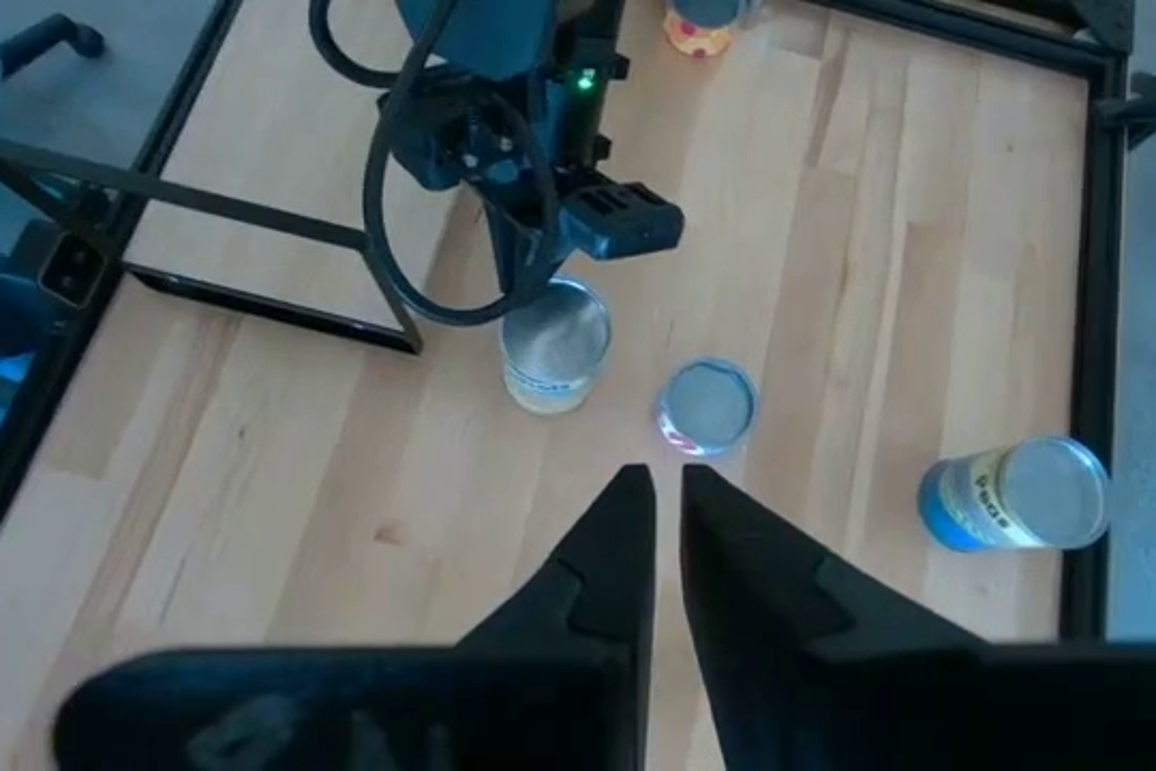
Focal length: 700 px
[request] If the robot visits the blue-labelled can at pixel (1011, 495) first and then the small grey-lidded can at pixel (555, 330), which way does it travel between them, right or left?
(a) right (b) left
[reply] b
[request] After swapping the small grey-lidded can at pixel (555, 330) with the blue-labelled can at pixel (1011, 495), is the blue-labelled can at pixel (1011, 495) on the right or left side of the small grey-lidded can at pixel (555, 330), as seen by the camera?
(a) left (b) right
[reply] a
